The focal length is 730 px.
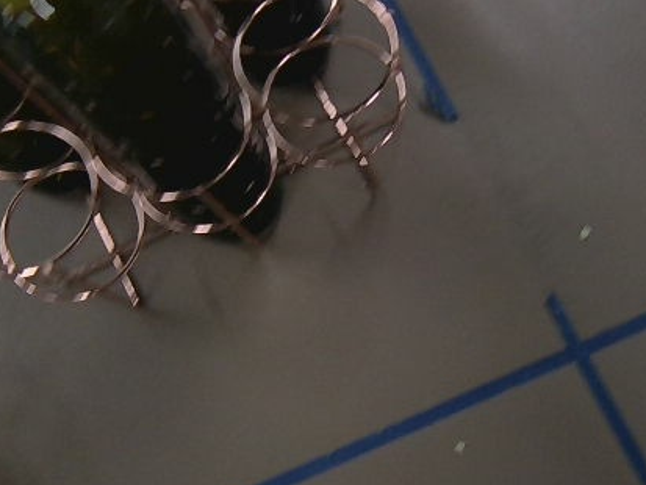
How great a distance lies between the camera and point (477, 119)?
1.585 feet

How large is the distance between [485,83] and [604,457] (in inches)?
9.97

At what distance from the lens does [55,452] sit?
1.519ft

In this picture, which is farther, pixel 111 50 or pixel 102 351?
pixel 102 351

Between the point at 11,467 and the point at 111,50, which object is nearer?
the point at 111,50

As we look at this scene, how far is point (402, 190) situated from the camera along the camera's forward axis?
0.48m

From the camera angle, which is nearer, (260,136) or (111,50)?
(111,50)

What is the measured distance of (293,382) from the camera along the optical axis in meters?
0.45

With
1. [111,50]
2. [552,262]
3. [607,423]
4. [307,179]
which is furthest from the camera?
[307,179]

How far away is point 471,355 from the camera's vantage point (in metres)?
0.44

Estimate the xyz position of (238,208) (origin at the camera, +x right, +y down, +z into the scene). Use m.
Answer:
(-0.049, -0.020, 0.438)

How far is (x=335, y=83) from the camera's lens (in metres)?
0.50

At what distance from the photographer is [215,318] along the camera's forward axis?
47.2 cm

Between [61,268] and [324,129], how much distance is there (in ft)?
0.64

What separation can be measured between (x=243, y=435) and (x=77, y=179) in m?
0.20

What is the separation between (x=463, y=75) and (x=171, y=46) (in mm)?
233

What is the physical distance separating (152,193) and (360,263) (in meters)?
0.14

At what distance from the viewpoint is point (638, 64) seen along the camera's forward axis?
18.79 inches

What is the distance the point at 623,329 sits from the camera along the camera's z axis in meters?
0.43

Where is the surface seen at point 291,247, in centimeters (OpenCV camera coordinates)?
(-2.0, 0.4, 47.7)

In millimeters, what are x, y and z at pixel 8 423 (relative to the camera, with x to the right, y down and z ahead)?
(-197, 114, 473)

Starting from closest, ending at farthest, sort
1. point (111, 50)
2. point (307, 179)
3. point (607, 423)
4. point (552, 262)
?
point (111, 50) → point (607, 423) → point (552, 262) → point (307, 179)

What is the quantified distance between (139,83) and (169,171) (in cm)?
6.6
